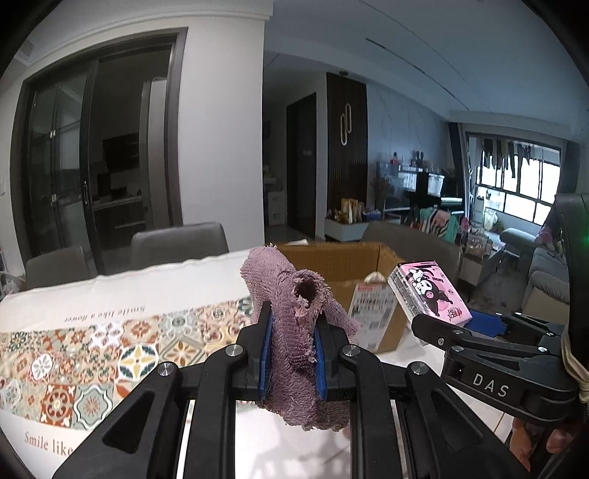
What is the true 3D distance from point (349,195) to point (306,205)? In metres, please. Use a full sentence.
The direct distance between point (349,195) and point (306,205) works out to 0.71 m.
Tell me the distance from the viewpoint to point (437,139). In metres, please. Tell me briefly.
The picture puts point (437,139) at a depth of 3.38 m.
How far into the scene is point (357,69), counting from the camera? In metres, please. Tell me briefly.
Along the camera's viewing axis, point (357,69) is 2.07 m out.
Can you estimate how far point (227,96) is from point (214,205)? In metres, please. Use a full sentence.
A straight line from point (214,205) to point (227,96) would be 0.78 m long.
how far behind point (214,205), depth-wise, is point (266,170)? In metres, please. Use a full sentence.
The camera's distance to point (266,170) is greater than its distance to point (214,205) by 2.57 m.
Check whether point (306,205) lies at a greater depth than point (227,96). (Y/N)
Y
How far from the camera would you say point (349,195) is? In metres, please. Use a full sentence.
From the viewpoint of this photo, point (349,195) is 2.86 m away.
